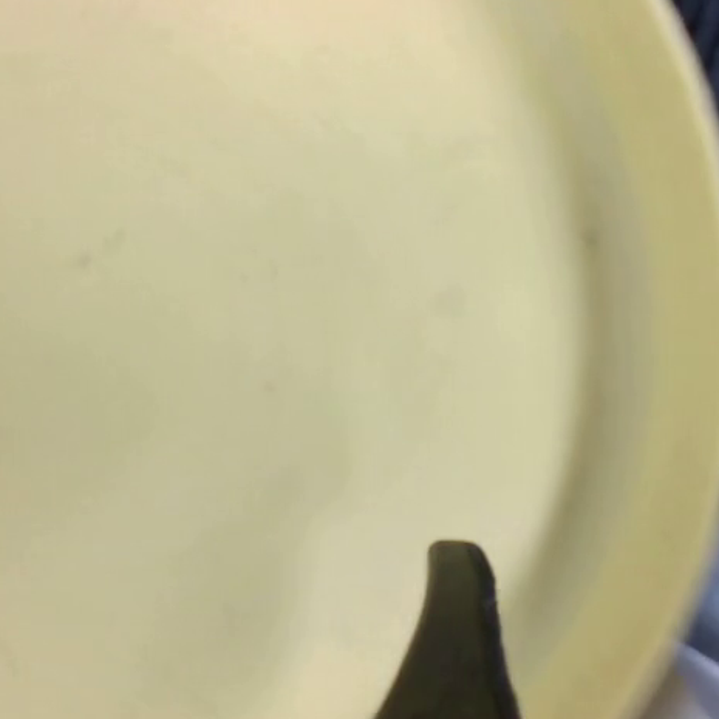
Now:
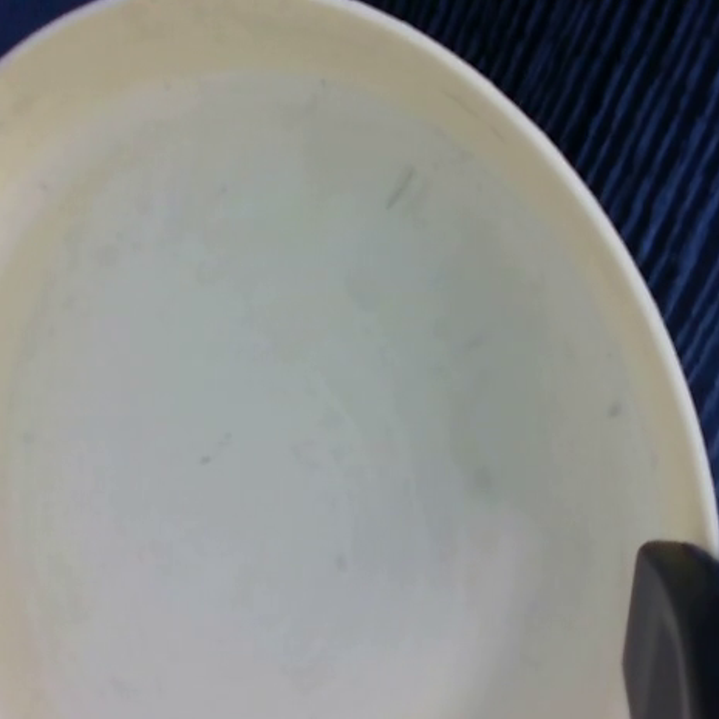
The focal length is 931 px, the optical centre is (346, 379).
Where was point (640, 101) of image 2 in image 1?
out of view
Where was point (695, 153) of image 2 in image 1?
out of view
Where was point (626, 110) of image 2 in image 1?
out of view
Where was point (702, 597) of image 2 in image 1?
on the gripper
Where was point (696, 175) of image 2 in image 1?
out of view
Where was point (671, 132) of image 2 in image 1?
out of view
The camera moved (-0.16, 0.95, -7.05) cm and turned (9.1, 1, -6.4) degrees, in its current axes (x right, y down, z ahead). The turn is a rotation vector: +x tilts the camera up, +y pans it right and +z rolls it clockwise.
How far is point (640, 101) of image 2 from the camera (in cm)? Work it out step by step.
In image 1: out of view, so can't triangulate
Depth by eye ≈ 21.2 cm
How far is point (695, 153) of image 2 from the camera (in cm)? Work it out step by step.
In image 1: out of view, so can't triangulate
Depth by eye ≈ 21.1 cm
